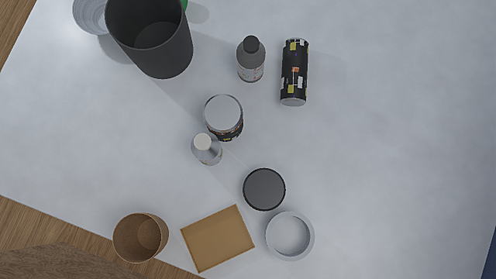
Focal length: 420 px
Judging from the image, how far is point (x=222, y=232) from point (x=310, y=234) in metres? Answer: around 0.176 m
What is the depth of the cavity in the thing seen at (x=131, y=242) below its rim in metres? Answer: around 0.122 m
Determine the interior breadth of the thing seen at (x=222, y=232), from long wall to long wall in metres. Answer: around 0.090 m
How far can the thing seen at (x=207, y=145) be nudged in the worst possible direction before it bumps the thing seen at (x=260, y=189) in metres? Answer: around 0.065 m
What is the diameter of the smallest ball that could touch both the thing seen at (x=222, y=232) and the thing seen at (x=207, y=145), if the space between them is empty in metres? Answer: around 0.089 m
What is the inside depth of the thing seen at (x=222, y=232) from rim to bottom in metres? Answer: around 0.010 m
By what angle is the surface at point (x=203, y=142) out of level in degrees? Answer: around 0 deg
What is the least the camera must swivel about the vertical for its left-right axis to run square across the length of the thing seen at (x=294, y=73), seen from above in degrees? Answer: around 3 deg
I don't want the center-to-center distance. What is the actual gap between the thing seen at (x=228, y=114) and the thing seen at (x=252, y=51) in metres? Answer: around 0.064 m
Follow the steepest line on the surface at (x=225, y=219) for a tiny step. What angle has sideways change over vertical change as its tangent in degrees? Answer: around 90 deg
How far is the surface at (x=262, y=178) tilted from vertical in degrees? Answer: around 90 deg
